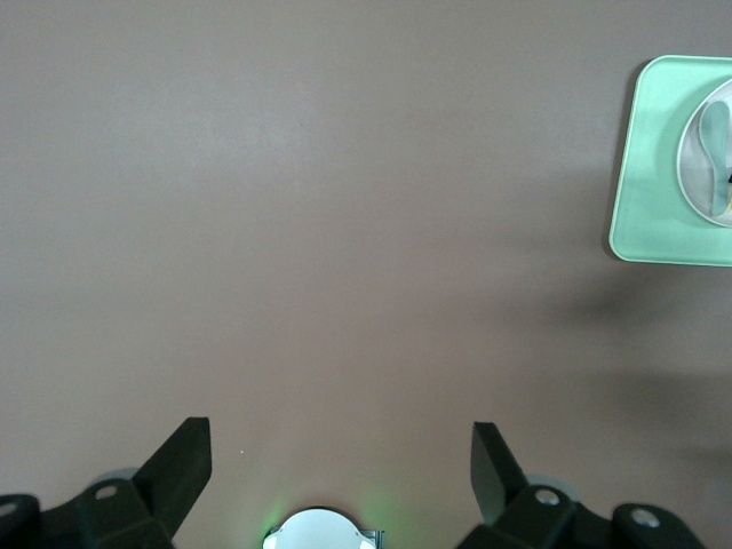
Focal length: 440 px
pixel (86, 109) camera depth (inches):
24
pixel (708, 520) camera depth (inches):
28
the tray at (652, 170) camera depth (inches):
23
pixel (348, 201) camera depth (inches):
24
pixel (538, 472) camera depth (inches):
28
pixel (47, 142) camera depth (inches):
24
